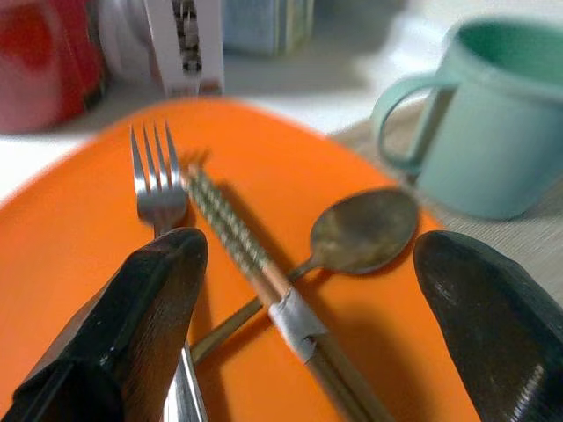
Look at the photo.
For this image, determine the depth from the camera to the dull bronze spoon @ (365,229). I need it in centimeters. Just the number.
18.5
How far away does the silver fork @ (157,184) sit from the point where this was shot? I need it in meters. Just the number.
0.196
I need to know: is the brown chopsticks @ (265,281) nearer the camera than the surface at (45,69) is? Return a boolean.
True
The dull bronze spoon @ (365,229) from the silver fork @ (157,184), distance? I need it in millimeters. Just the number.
115
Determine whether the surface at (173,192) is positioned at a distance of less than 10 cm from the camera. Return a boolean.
False
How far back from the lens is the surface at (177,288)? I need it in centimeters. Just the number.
7.9
